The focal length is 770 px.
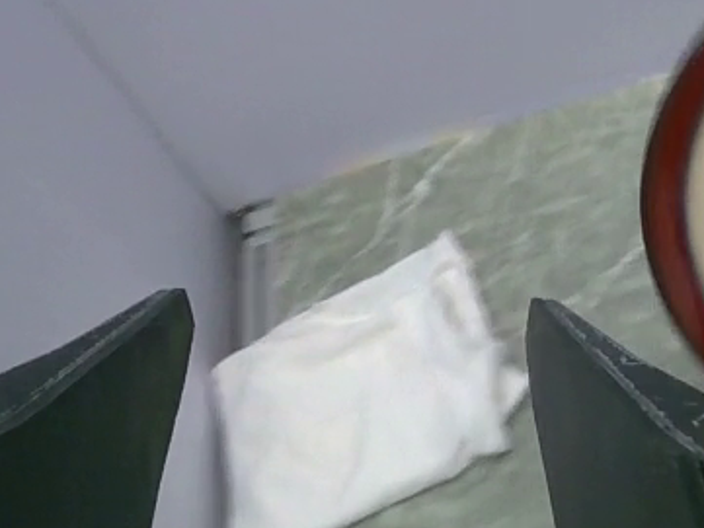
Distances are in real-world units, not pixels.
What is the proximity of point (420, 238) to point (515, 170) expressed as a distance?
9.4 centimetres

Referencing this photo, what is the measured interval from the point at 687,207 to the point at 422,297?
0.897 ft

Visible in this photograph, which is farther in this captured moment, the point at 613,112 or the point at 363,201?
the point at 363,201

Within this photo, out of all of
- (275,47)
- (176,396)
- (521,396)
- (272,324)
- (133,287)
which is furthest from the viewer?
(272,324)

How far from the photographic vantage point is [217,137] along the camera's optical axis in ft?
2.106

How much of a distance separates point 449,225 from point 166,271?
0.219 metres

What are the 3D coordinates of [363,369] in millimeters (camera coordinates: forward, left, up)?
(541, -9, -73)

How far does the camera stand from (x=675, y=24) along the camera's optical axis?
57.0cm

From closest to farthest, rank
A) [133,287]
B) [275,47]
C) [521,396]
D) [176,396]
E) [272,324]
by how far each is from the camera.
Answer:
[176,396]
[521,396]
[133,287]
[275,47]
[272,324]

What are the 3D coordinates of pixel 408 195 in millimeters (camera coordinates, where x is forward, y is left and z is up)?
(630, -47, 57)

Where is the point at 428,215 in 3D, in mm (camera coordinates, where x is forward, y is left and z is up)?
(611, -61, 39)

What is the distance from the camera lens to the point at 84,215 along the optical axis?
1.636ft

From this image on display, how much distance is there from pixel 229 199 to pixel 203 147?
0.068m

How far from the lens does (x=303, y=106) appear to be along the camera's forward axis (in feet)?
2.030

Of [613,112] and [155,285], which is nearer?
[155,285]

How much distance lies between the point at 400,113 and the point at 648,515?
22.43 inches

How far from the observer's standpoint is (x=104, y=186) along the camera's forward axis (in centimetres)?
53.1

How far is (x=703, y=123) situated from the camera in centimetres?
28.2

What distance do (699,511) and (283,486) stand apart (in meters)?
0.477

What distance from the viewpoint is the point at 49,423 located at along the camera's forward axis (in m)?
0.092

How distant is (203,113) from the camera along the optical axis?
0.619 metres

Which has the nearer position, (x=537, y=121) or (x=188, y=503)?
(x=188, y=503)

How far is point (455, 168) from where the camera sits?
0.628 metres
